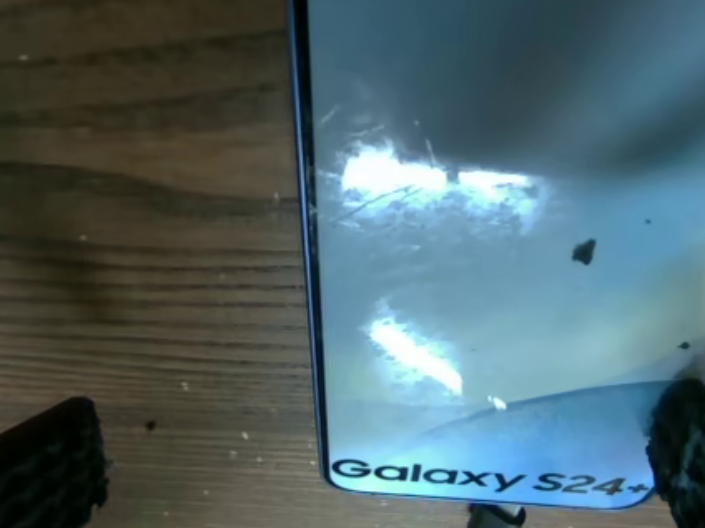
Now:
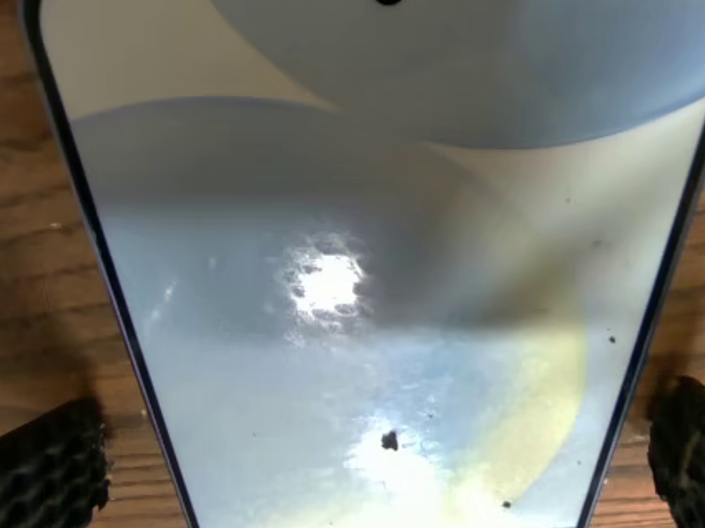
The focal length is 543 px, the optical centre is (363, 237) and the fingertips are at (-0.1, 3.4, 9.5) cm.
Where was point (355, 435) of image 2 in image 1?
[546, 239]
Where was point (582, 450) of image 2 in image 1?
out of view
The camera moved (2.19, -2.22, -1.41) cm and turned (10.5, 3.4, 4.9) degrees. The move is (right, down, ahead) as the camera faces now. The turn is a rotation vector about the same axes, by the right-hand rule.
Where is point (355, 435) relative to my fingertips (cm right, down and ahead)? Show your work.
Same point in image 1: (546, 239)
Lens distortion: small
Without the rotation = (546, 239) rotated by (-10.5, -3.4, -4.9) degrees = (517, 324)
Disparity in x = 517 - 355 = 162 px
Pixels from centre = 517 - 363 = 154 px
Depth = (focal length * move right - pixels from centre * move ahead) / disparity = (543 * 2.19 - 154 * (-1.41)) / 162 = (1189.17 - (-217.14)) / 162 = 1406.31 / 162 = 8.7 cm
Right of the camera = (x - centre x) * depth / focal length = (355 - 363) * 8.7 / 543 = -0.1 cm
Down from the camera = (y - centre y) * depth / focal length = (435 - 237) * 8.7 / 543 = 3.2 cm
From the fingertips = (right, down, depth) - fingertips = (-0.1, 3.2, 8.7) - (-0.1, 3.4, 9.5) = (0.0, -0.2, -0.8) cm
Is that point where the fingertips would close? yes
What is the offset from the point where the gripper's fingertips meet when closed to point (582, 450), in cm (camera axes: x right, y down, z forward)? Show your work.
Same point in image 1: out of view, so can't triangulate
Estimated depth ≈ 9.2 cm
Right of the camera = (x - centre x) * depth / focal length = (582 - 363) * 9.2 / 543 = 3.7 cm
Down from the camera = (y - centre y) * depth / focal length = (450 - 237) * 9.2 / 543 = 3.6 cm
From the fingertips = (right, down, depth) - fingertips = (3.7, 3.6, 9.2) - (-0.1, 3.4, 9.5) = (3.8, 0.2, -0.3) cm
Is that point where the fingertips would close? maybe
